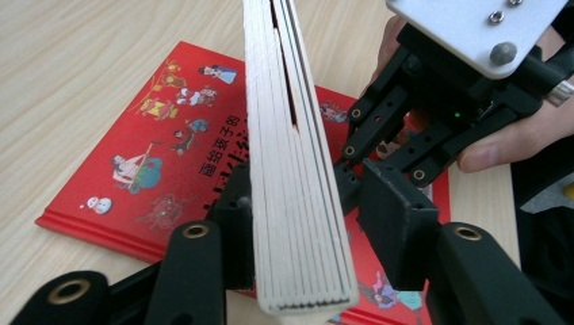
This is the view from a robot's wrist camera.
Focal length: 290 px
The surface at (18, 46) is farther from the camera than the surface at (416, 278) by 157 millimetres.
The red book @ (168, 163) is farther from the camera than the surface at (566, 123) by 52 millimetres.
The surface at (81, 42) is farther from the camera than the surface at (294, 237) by 161 millimetres.
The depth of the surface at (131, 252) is 161 millimetres.
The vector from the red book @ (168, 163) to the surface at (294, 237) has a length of 133 millimetres.
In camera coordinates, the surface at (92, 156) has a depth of 185 millimetres.
